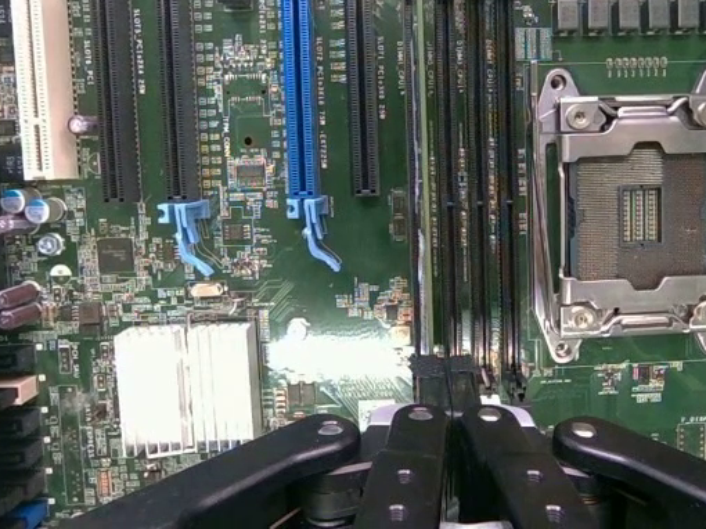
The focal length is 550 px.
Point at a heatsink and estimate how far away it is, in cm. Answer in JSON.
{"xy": [188, 384], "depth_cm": 18.2}
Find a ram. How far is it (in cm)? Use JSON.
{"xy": [420, 141], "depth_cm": 18.7}
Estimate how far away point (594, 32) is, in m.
0.188
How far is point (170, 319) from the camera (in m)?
0.190
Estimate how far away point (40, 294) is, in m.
0.187
